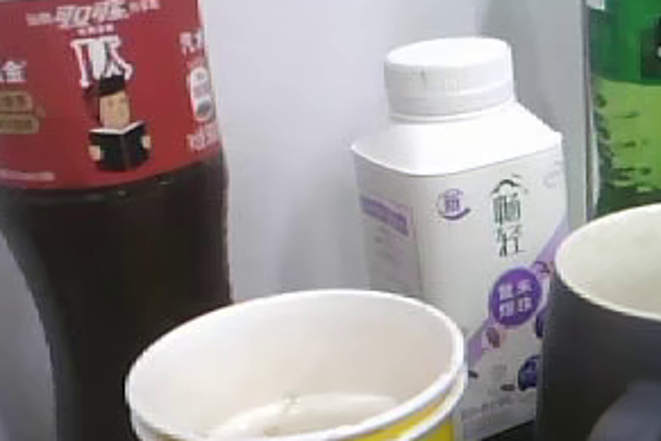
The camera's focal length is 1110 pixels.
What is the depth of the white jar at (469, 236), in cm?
35.7
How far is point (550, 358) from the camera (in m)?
0.279
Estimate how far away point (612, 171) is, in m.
0.426
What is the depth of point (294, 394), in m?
0.274
